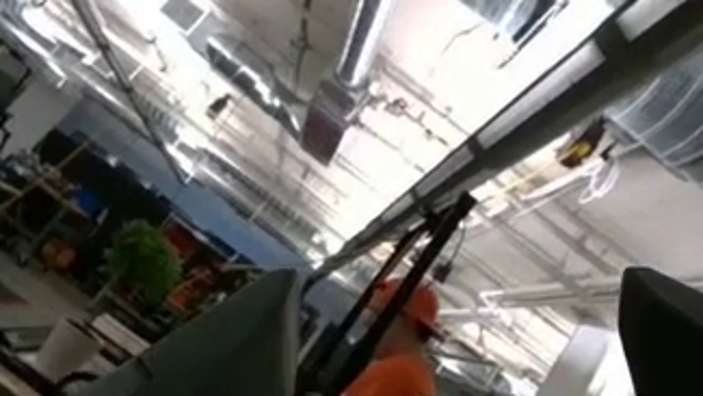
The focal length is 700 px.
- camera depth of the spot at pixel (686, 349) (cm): 8
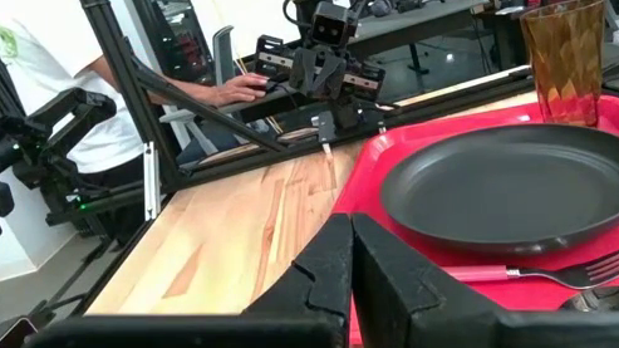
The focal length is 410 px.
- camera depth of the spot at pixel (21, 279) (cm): 275
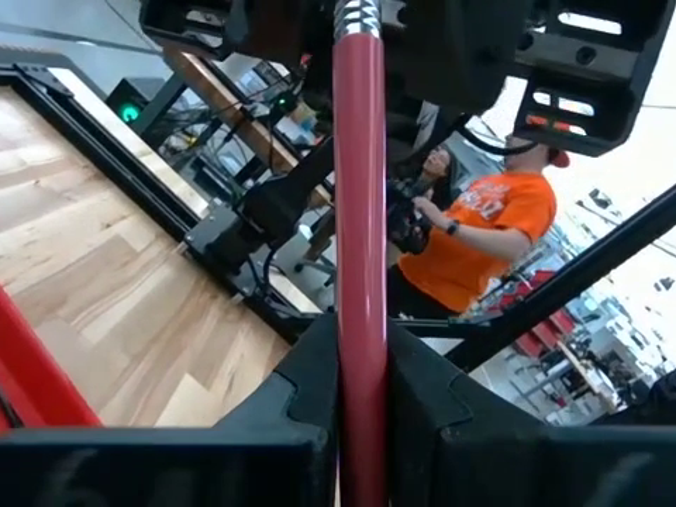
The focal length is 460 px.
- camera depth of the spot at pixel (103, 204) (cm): 58
